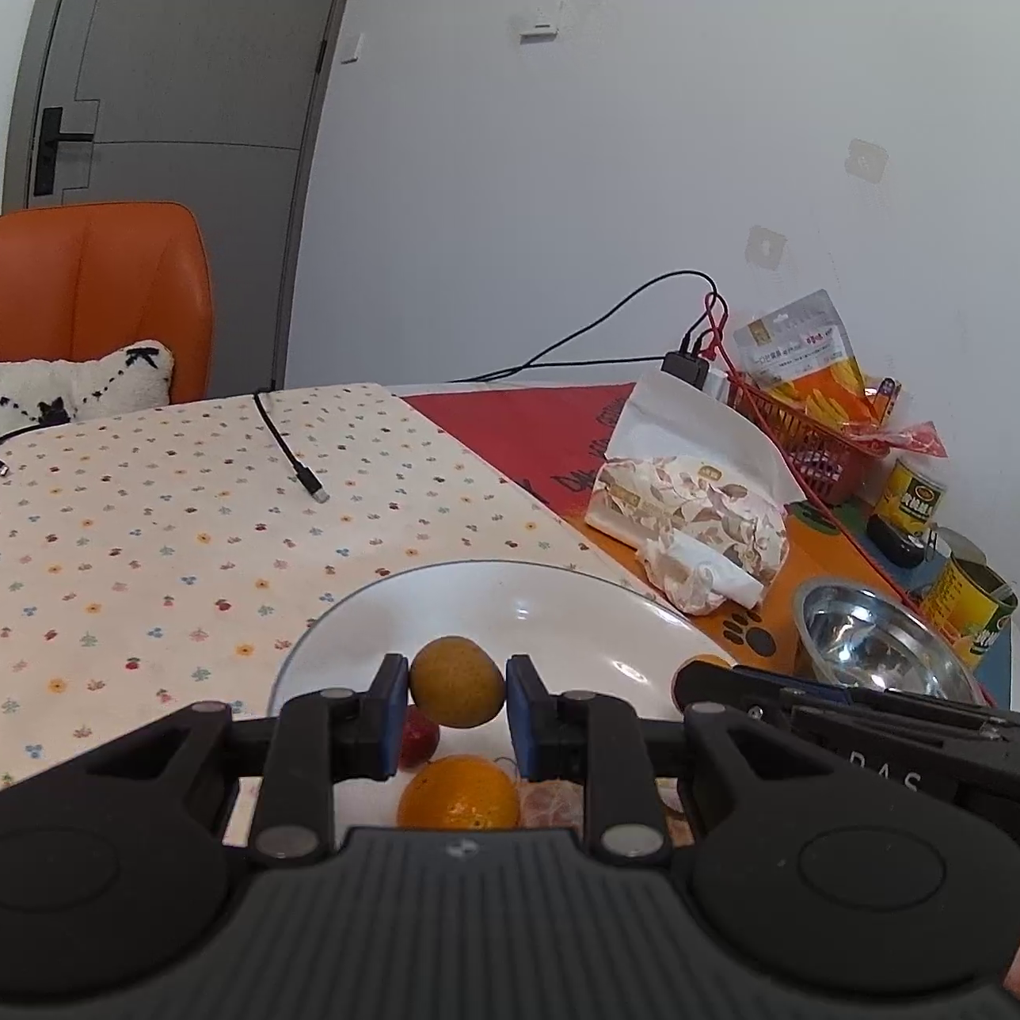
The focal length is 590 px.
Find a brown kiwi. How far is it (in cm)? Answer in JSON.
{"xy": [455, 680], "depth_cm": 14.6}
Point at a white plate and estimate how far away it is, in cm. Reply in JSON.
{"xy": [591, 634], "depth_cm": 27.0}
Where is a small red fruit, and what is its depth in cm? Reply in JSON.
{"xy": [420, 738], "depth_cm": 20.0}
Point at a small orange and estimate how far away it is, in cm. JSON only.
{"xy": [459, 791], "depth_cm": 16.7}
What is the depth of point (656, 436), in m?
0.372
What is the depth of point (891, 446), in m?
0.536
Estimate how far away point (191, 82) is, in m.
1.083
